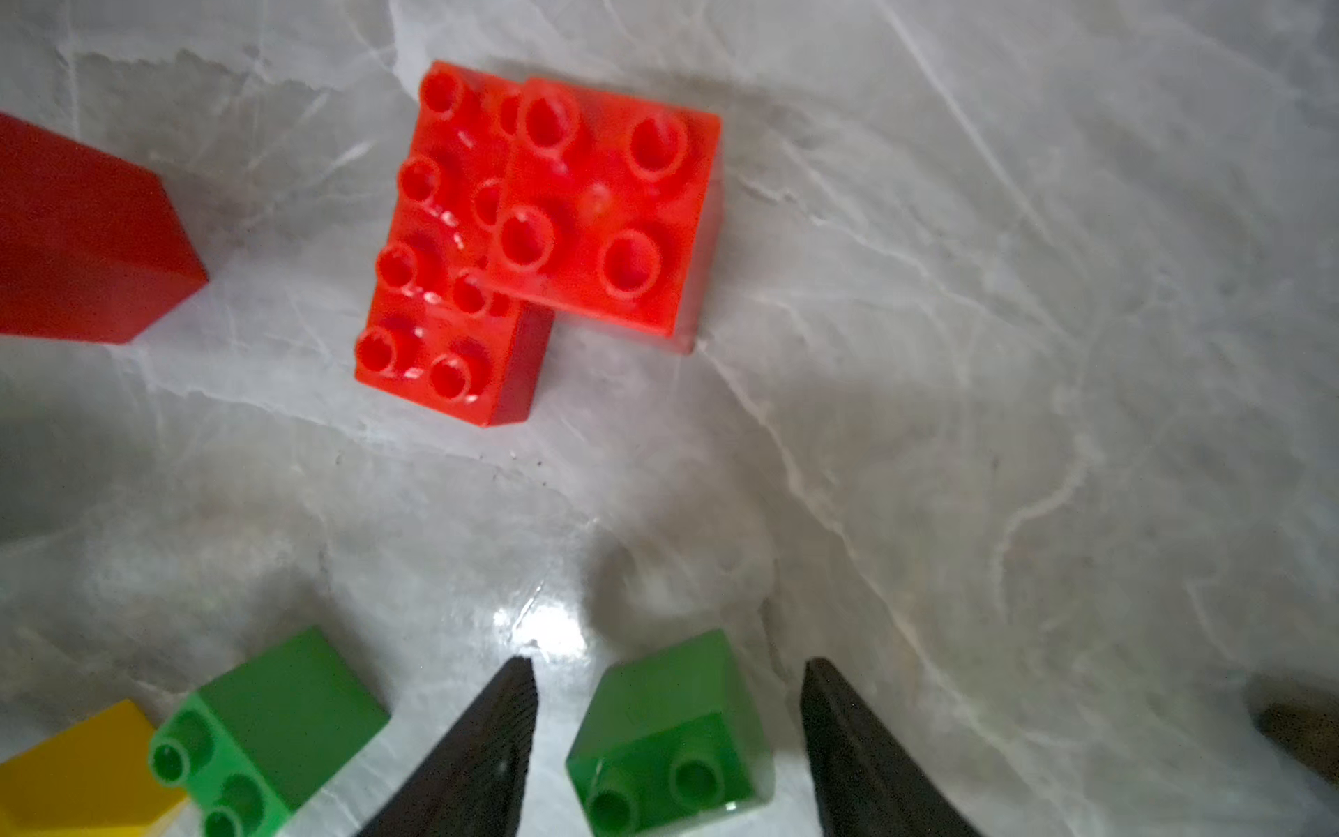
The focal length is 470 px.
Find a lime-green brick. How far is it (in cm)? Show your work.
Pixel: (258, 739)
Opposite edges: (216, 678), (312, 794)
Size in pixels = √((312 − 216)² + (794 − 678)²) = 151 px
Actual size ≈ 3.1 cm
Distance = focal length × actual size / size in pixels = 470 × 3.1 / 151 = 9.6 cm
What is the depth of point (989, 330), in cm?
10.2
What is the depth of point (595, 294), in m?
0.072
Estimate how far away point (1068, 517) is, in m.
0.102
